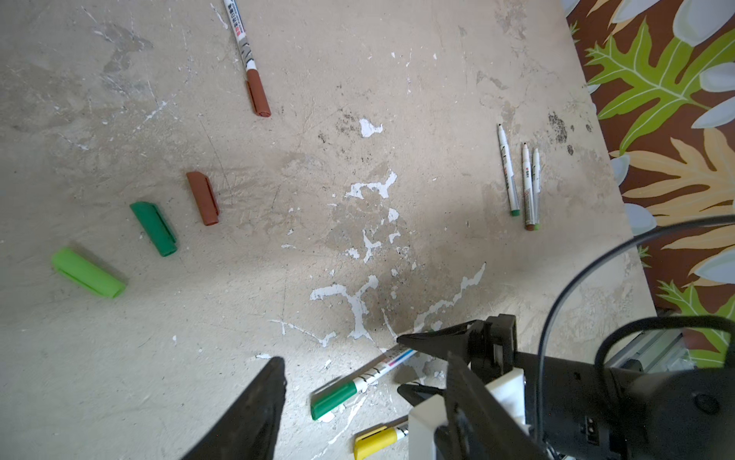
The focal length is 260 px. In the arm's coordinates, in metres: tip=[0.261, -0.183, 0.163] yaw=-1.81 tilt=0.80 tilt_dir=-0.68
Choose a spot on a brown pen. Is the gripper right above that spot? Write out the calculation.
Brown pen: pixel (261, 107)
Going straight down, the gripper lands at: (294, 329)
Gap right in the image ≈ -0.043 m
Gap up in the image ≈ 0.186 m
Image right, in the arm's axes = (cos(yaw), sin(yaw)) = (cos(-1.81), sin(-1.81)) = (-0.237, -0.972)
Image up, in the arm's axes = (-sin(yaw), cos(yaw)) = (0.972, -0.237)
Move = gap right * image right + gap up * image up = -0.043 * (-0.237, -0.972) + 0.186 * (0.972, -0.237) = (0.191, -0.002) m
Target = tip + move = (0.261, -0.183) + (0.191, -0.002) = (0.452, -0.185) m
Length of the move = sqrt(0.191^2 + (-0.002)^2) = 0.191 m
Lined up (within 0.02 m)? 0.191 >= 0.02, so no
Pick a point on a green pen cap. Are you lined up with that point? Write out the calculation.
Green pen cap: pixel (146, 211)
Going straight down, the gripper lands at: (294, 329)
Gap right in the image ≈ -0.114 m
Gap up in the image ≈ 0.085 m
Image right, in the arm's axes = (cos(yaw), sin(yaw)) = (cos(-1.81), sin(-1.81)) = (-0.237, -0.972)
Image up, in the arm's axes = (-sin(yaw), cos(yaw)) = (0.972, -0.237)
Move = gap right * image right + gap up * image up = -0.114 * (-0.237, -0.972) + 0.085 * (0.972, -0.237) = (0.110, 0.091) m
Target = tip + move = (0.261, -0.183) + (0.110, 0.091) = (0.371, -0.092) m
Length of the move = sqrt(0.110^2 + 0.091^2) = 0.143 m
Lined up (within 0.02 m)? 0.143 >= 0.02, so no
